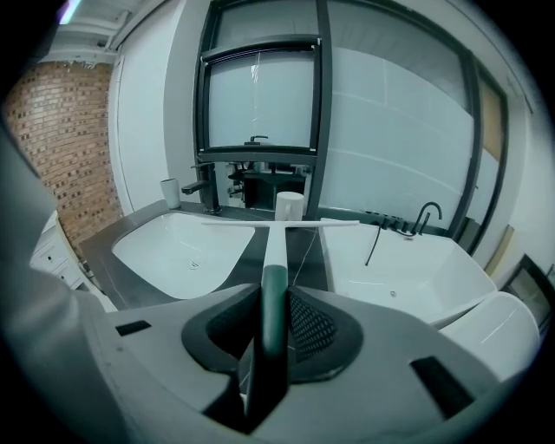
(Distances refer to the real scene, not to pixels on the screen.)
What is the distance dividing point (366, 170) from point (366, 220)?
1.261 feet

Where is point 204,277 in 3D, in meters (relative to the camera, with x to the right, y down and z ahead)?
(-0.210, 0.174, 0.337)

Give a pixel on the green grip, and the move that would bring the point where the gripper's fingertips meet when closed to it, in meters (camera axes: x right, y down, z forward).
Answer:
(275, 306), offset (0.007, 0.015, -0.016)

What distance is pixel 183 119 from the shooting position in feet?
2.174

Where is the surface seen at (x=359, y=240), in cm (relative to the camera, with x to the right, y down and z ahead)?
(57.3, 14.7, 78.9)

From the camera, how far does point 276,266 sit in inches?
4.41

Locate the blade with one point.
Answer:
(279,224)

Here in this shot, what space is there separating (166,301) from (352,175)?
1064 millimetres

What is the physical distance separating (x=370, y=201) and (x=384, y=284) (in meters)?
0.644

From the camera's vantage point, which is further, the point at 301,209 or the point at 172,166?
the point at 172,166

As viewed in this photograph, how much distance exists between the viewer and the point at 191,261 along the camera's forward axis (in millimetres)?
401

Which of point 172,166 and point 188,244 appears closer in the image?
point 188,244

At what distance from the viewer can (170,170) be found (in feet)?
2.285

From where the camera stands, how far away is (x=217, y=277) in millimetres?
341

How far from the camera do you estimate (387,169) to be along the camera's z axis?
72.0 cm

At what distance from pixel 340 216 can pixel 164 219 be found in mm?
1074

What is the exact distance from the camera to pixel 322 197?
3.020ft

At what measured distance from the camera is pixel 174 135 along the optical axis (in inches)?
25.53
